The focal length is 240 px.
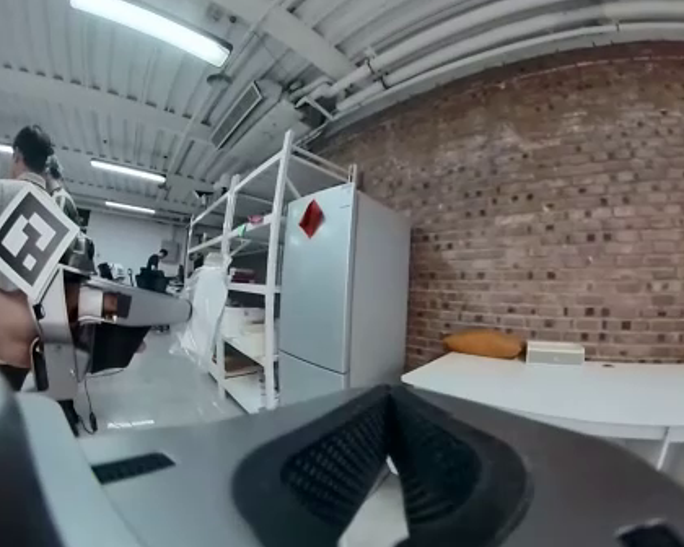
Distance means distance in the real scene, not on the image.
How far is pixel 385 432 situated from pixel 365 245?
1.055 metres

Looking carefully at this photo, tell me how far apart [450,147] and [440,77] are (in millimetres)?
606

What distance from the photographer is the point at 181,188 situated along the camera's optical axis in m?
4.381

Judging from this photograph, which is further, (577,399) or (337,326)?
(337,326)

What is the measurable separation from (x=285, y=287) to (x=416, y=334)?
81.4 centimetres

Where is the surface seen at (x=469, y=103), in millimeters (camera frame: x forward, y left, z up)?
(1253, -782, 1122)

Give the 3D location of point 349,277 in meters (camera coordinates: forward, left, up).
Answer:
(1.053, -0.030, -0.018)

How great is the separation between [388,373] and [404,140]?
1570 mm

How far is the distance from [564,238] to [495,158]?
1.949 feet

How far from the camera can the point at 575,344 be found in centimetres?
77.9

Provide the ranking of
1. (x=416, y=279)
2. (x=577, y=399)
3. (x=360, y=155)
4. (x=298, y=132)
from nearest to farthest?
(x=577, y=399) → (x=416, y=279) → (x=360, y=155) → (x=298, y=132)

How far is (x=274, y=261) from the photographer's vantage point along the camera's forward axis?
4.647 ft

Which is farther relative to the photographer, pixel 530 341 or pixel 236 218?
pixel 236 218

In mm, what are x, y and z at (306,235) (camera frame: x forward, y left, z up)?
(1257, 179, 192)

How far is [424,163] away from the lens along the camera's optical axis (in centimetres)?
147.8

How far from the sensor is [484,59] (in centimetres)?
103.9

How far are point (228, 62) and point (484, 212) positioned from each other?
249.9 cm

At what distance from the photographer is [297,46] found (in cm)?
142.3

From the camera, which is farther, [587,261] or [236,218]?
[236,218]

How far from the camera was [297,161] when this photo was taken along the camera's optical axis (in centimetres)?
156.2

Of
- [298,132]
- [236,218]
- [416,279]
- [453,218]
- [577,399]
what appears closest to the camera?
[577,399]

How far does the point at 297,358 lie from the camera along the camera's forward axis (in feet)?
4.103

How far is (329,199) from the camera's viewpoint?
3.797 ft
